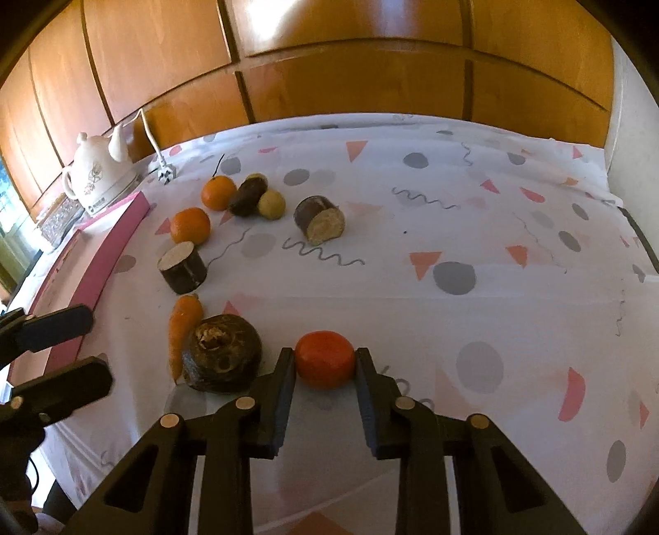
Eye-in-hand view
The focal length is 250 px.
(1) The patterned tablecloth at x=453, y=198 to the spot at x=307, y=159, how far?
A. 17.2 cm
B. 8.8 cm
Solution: A
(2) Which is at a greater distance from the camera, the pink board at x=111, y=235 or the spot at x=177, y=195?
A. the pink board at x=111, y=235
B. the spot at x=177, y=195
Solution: B
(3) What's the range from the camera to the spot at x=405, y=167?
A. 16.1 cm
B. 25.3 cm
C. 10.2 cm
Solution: B
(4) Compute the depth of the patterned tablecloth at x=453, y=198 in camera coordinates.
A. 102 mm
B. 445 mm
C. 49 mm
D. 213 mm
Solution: D
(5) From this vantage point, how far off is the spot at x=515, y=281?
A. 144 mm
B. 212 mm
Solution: A
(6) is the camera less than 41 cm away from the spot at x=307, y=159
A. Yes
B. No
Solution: A
